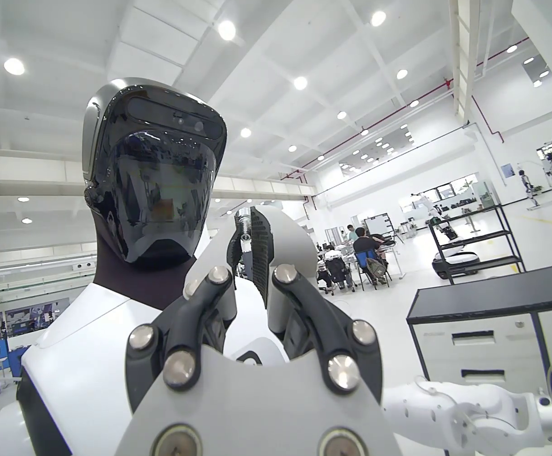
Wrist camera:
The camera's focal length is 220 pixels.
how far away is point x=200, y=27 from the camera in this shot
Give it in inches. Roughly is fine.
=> 108 inches
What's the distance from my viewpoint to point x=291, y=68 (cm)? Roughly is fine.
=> 369 centimetres
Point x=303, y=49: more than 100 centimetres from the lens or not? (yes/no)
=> yes
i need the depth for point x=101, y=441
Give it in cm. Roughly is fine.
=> 14 centimetres
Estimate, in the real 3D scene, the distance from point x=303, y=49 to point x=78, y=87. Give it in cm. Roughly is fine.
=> 349 centimetres
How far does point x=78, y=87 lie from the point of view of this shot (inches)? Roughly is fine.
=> 110 inches
